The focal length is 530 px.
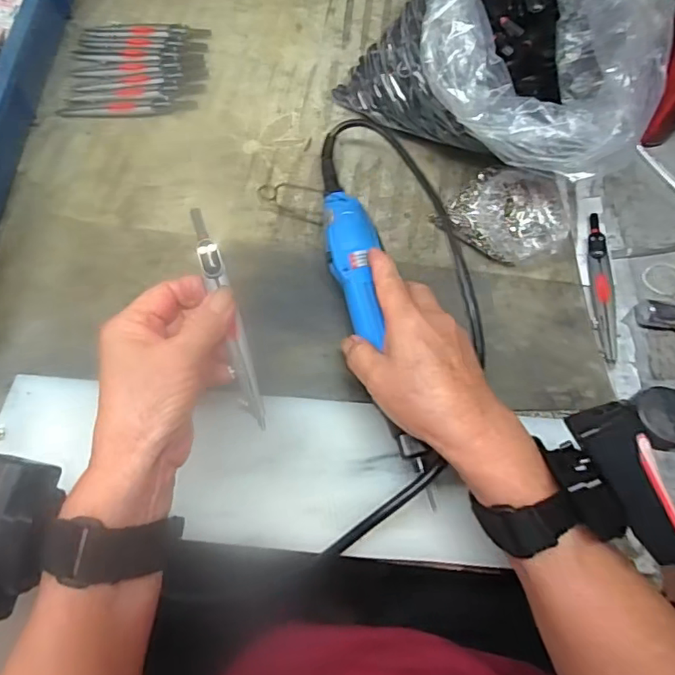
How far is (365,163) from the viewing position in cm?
47.0

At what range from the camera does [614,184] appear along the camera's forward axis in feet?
1.59

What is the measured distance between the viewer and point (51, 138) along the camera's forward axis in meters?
0.46

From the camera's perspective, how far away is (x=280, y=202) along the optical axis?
447 millimetres

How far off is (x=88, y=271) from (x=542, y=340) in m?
0.36

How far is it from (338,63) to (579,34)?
230mm

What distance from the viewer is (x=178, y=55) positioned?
480mm

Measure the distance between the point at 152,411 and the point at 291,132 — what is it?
0.32 m

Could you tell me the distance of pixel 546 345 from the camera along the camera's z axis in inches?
16.50

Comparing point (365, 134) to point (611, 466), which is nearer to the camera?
point (611, 466)

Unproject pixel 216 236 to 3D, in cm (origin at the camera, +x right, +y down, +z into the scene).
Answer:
(-10.1, -8.4, 42.6)

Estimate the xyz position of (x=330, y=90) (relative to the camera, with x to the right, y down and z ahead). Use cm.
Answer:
(-0.7, -24.4, 49.6)

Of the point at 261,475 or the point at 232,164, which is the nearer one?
the point at 261,475

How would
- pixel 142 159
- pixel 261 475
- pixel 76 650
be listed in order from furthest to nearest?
pixel 142 159, pixel 261 475, pixel 76 650

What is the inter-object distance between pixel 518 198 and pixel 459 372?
200 mm

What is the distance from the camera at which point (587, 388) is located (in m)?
0.41

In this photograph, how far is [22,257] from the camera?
0.41 m

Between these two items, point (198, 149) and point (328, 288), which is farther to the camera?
point (198, 149)

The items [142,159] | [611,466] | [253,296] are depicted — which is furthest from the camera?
[142,159]

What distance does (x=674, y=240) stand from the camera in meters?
0.47

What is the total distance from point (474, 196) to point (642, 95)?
0.13 m

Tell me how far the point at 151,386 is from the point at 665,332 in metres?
0.39

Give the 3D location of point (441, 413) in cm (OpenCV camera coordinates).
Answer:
(5.6, 4.0, 31.0)
